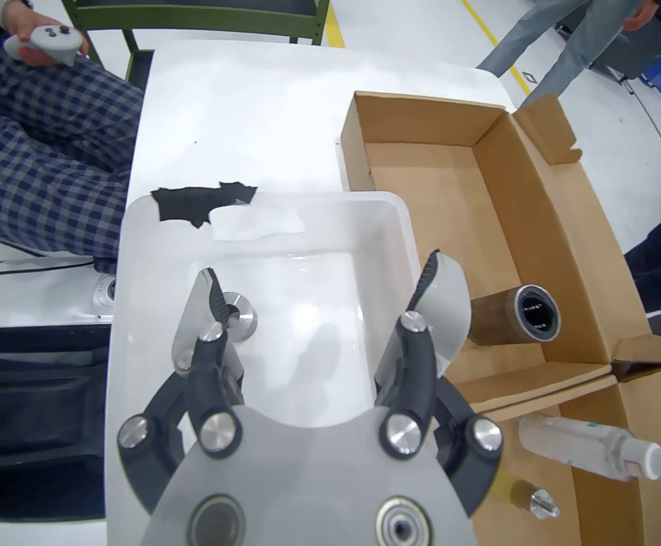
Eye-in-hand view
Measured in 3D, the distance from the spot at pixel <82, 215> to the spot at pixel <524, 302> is 21.8 inches.
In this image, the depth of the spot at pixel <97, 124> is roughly 14.8 inches.
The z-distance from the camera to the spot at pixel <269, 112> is 12.9 inches.
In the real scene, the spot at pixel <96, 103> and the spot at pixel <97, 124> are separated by 1.3 inches, point to point.
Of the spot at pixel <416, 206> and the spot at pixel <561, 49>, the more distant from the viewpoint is the spot at pixel <561, 49>.
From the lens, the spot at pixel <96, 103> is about 14.3 inches away.
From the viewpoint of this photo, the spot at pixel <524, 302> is 8.7 inches away.
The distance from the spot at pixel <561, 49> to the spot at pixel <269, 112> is 143.9 inches.
